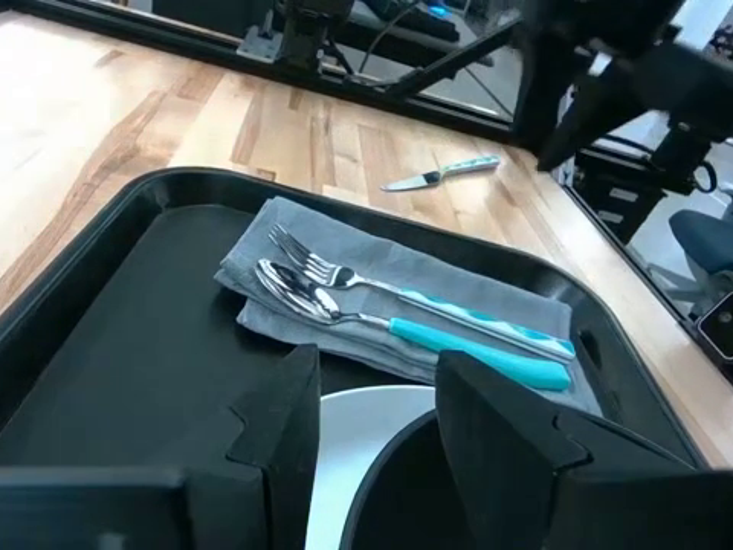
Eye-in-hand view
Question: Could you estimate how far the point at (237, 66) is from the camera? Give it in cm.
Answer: ~64.4 cm

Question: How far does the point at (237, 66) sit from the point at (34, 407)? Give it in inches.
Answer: ~21.8 in

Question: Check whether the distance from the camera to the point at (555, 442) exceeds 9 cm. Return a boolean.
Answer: False

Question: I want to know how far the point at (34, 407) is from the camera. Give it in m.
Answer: ~0.204 m

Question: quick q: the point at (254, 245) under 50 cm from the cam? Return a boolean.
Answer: True

